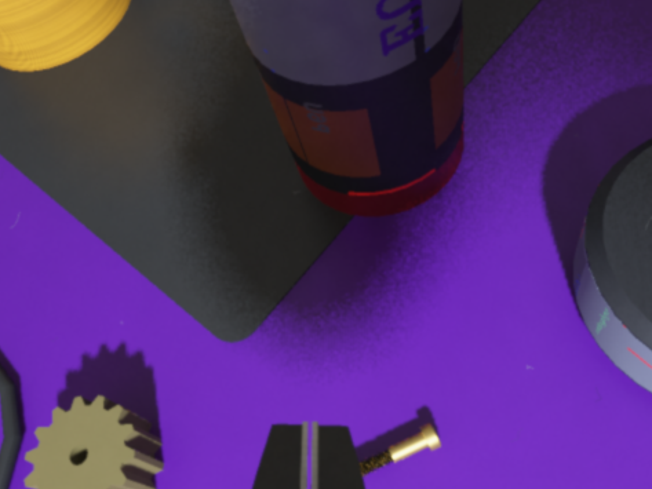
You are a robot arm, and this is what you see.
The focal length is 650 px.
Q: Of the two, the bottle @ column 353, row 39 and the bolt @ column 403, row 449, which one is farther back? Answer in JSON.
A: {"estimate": "bolt"}
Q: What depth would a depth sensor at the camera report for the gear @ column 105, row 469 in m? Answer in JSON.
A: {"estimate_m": 0.196}
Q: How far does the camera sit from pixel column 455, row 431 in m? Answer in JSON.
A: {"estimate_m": 0.205}
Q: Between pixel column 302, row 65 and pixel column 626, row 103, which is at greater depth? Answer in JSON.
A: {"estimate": "pixel column 626, row 103"}
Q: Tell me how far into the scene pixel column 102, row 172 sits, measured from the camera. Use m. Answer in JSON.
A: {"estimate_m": 0.281}
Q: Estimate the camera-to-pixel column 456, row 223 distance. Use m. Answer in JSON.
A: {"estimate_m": 0.238}
